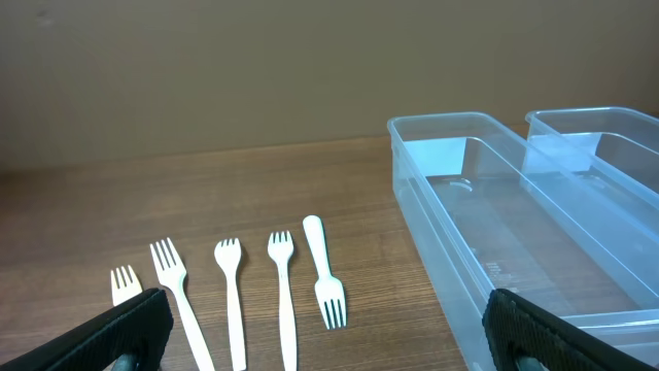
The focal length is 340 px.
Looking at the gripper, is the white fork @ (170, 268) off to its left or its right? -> Left.
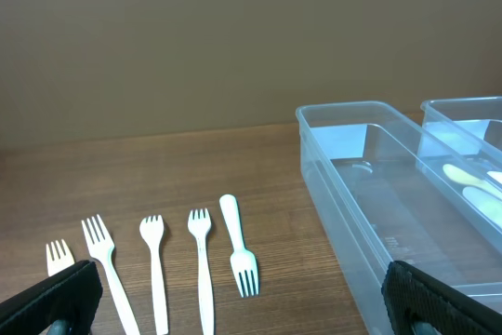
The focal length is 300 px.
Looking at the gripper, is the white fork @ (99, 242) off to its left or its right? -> Left.
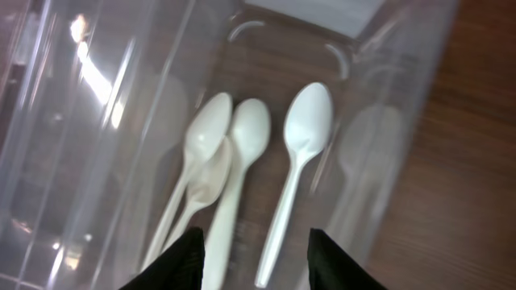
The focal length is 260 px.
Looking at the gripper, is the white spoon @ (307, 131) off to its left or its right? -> Right.
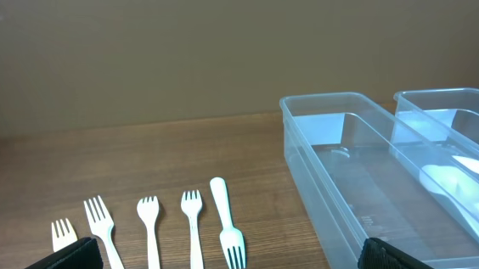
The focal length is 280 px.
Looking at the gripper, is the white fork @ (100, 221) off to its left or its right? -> Left.
